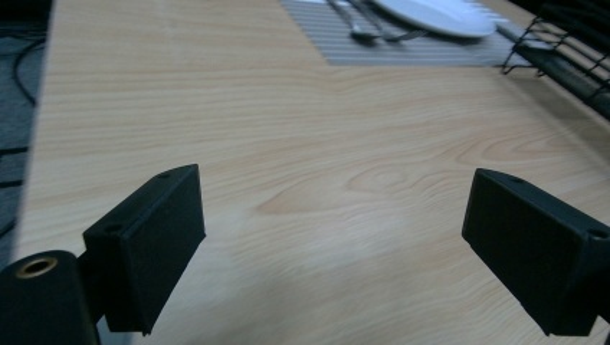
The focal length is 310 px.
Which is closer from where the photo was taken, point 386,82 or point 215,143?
point 215,143

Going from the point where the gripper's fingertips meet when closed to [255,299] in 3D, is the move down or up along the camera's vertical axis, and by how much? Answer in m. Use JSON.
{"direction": "down", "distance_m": 0.046}

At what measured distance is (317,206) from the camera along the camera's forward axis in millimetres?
172

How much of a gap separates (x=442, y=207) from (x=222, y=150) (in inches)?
5.44

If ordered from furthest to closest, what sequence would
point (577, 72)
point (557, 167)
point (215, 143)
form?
point (577, 72) → point (557, 167) → point (215, 143)

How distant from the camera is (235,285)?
0.437 ft

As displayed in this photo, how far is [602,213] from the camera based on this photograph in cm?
22.4

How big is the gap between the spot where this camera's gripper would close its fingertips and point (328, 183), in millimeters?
72

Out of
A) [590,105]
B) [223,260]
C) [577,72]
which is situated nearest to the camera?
[223,260]

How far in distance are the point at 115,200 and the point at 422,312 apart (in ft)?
0.501

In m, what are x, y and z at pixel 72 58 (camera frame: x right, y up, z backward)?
(-0.160, 0.079, -0.213)

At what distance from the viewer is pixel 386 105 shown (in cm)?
26.0

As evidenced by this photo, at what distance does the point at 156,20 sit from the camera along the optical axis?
0.902 ft

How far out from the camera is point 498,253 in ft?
0.276

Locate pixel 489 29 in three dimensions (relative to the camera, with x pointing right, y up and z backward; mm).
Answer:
(253, 197, -425)

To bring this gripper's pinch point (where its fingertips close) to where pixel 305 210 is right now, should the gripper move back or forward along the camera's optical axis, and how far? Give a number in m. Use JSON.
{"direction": "forward", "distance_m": 0.055}

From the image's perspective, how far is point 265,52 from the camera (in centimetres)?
27.8

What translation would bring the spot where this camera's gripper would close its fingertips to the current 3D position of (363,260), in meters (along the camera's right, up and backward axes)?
(0.019, -0.036, -0.041)

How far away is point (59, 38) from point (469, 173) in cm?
31.2

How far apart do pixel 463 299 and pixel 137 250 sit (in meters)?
0.150

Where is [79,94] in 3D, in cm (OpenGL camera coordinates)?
(-13.9, 4.9, -19.1)

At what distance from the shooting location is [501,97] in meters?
0.322

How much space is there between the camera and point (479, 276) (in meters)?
0.163

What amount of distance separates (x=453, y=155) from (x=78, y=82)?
262mm

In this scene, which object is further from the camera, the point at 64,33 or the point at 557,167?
the point at 557,167

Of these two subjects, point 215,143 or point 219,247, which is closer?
point 219,247

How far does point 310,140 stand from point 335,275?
9.4 cm
